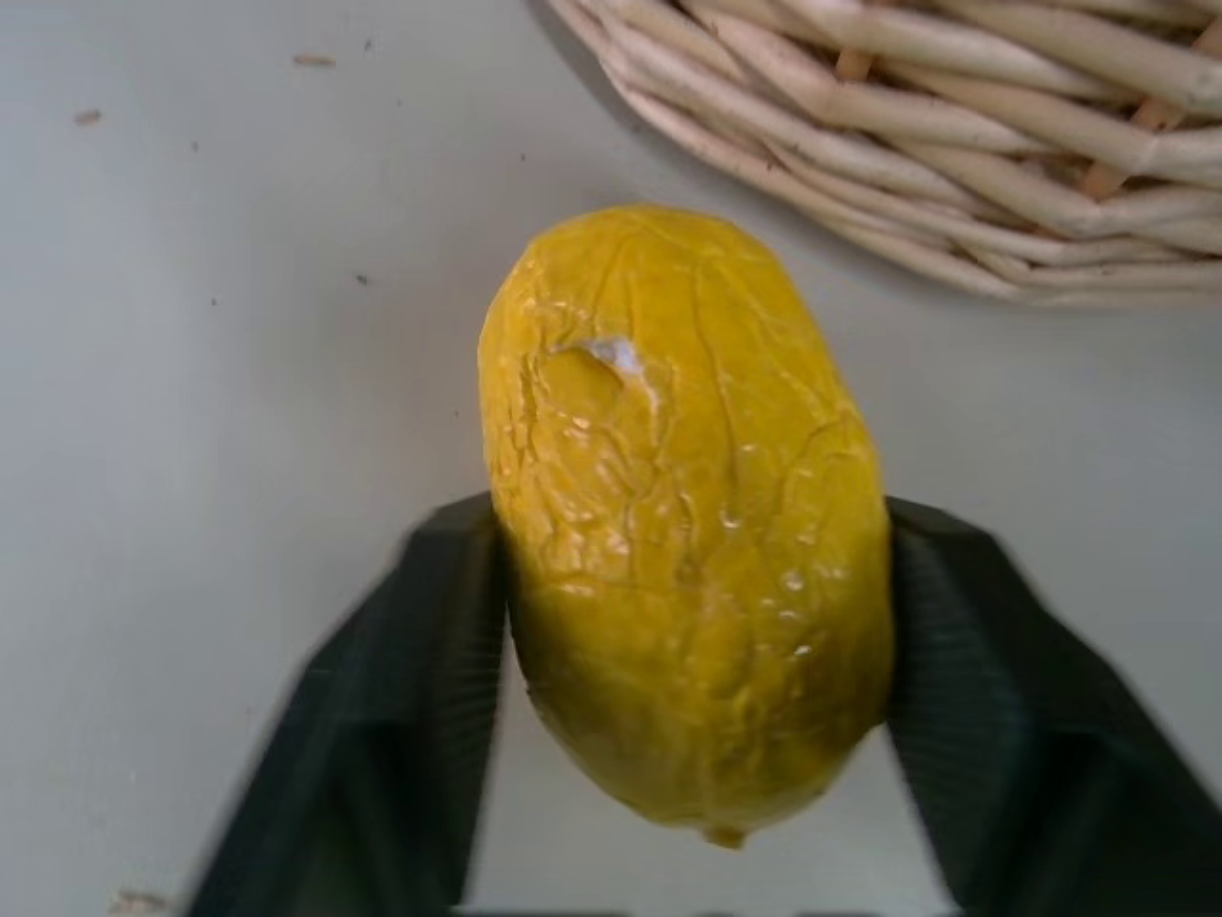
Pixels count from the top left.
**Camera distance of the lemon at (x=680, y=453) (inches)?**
2.9 in

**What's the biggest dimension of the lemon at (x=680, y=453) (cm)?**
7.1 cm

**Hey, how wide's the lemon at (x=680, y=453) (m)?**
0.040 m

